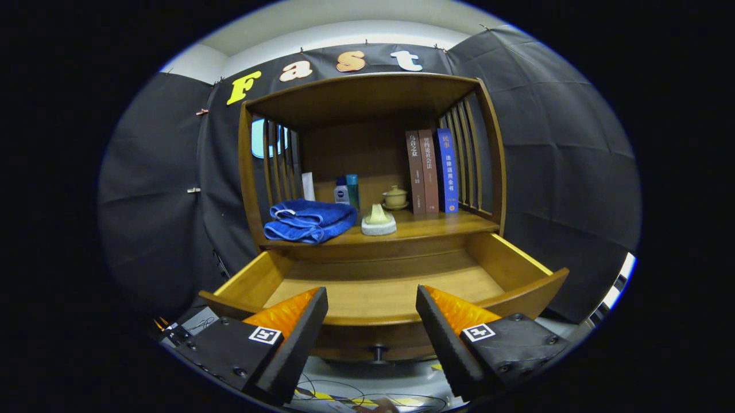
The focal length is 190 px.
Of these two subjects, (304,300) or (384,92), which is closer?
(304,300)

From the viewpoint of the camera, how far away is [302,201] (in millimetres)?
492

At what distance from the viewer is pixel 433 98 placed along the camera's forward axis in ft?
1.27

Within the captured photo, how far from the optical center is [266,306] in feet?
0.98

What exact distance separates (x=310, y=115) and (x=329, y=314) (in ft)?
1.88

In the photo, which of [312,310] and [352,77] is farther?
[352,77]

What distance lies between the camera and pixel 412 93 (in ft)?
1.18

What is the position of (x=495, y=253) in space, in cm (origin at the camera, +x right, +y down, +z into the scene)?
(25.3, 9.1, 31.4)

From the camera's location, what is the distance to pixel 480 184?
1.322 ft

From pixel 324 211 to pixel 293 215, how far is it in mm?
78

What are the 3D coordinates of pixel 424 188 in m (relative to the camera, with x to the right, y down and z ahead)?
(0.146, -0.082, 0.497)

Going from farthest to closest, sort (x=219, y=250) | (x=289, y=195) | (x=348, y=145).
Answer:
(x=219, y=250)
(x=348, y=145)
(x=289, y=195)

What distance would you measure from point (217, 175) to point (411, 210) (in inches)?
47.60

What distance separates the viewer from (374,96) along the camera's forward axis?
0.37m

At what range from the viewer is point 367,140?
24.82 inches

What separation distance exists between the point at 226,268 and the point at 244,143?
49.86 inches

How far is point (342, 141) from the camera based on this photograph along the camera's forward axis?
0.64 meters

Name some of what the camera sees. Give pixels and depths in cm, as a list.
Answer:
- folded blue towel (309, 221): 38.7 cm
- pulled-out wooden drawer (378, 289): 35.8 cm
